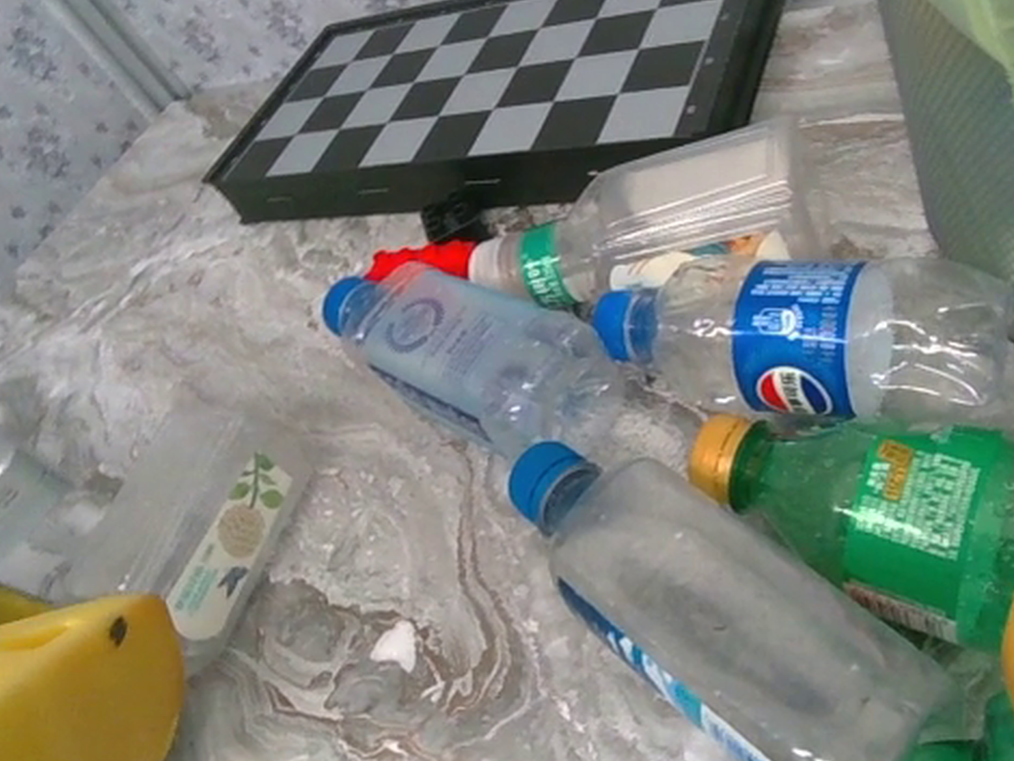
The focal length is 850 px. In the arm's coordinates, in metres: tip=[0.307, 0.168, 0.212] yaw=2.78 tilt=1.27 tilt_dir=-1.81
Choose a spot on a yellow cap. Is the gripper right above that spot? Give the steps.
Yellow cap: pixel (721, 434)
Going straight down, the gripper lands: below the picture
Gap right in the picture: about -0.008 m
Gap up in the picture: about 0.132 m
Picture right, in the arm's axes = (cos(yaw), sin(yaw)) = (cos(2.78), sin(2.78)) = (-0.935, 0.354)
Picture up, in the arm's axes = (-sin(yaw), cos(yaw)) = (-0.354, -0.935)
Move = gap right * picture right + gap up * picture up = -0.008 * (-0.935, 0.354) + 0.132 * (-0.354, -0.935) = (-0.039, -0.126) m
Target = tip + move = (0.307, 0.168) + (-0.039, -0.126) = (0.268, 0.042) m
Length of the move = sqrt((-0.039)^2 + (-0.126)^2) = 0.132 m
Lined up (within 0.02 m)? 0.132 >= 0.02, so no
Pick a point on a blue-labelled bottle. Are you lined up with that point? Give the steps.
Blue-labelled bottle: pixel (760, 649)
Going straight down, the gripper lands: below the picture
Gap right in the picture: about -0.006 m
Gap up in the picture: about 0.055 m
Picture right, in the arm's axes = (cos(yaw), sin(yaw)) = (cos(2.78), sin(2.78)) = (-0.935, 0.354)
Picture up, in the arm's axes = (-sin(yaw), cos(yaw)) = (-0.354, -0.935)
Move = gap right * picture right + gap up * picture up = -0.006 * (-0.935, 0.354) + 0.055 * (-0.354, -0.935) = (-0.014, -0.054) m
Target = tip + move = (0.307, 0.168) + (-0.014, -0.054) = (0.293, 0.114) m
Length of the move = sqrt((-0.014)^2 + (-0.054)^2) = 0.056 m
Lined up (within 0.02 m)? 0.056 >= 0.02, so no
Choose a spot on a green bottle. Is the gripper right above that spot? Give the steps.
Green bottle: pixel (928, 524)
Going straight down, the gripper lands: below the picture
Gap right in the picture: about 0.045 m
Gap up in the picture: about 0.078 m
Picture right, in the arm's axes = (cos(yaw), sin(yaw)) = (cos(2.78), sin(2.78)) = (-0.935, 0.354)
Picture up, in the arm's axes = (-sin(yaw), cos(yaw)) = (-0.354, -0.935)
Move = gap right * picture right + gap up * picture up = 0.045 * (-0.935, 0.354) + 0.078 * (-0.354, -0.935) = (-0.070, -0.057) m
Target = tip + move = (0.307, 0.168) + (-0.070, -0.057) = (0.237, 0.111) m
Length of the move = sqrt((-0.070)^2 + (-0.057)^2) = 0.090 m
Lined up (within 0.02 m)? 0.090 >= 0.02, so no
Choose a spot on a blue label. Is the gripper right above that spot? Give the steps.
Blue label: pixel (792, 305)
Going straight down, the gripper lands: below the picture
Gap right in the picture: about 0.026 m
Gap up in the picture: about 0.167 m
Picture right, in the arm's axes = (cos(yaw), sin(yaw)) = (cos(2.78), sin(2.78)) = (-0.935, 0.354)
Picture up, in the arm's axes = (-sin(yaw), cos(yaw)) = (-0.354, -0.935)
Move = gap right * picture right + gap up * picture up = 0.026 * (-0.935, 0.354) + 0.167 * (-0.354, -0.935) = (-0.083, -0.147) m
Target = tip + move = (0.307, 0.168) + (-0.083, -0.147) = (0.224, 0.021) m
Length of the move = sqrt((-0.083)^2 + (-0.147)^2) = 0.169 m
Lined up (within 0.02 m)? 0.169 >= 0.02, so no
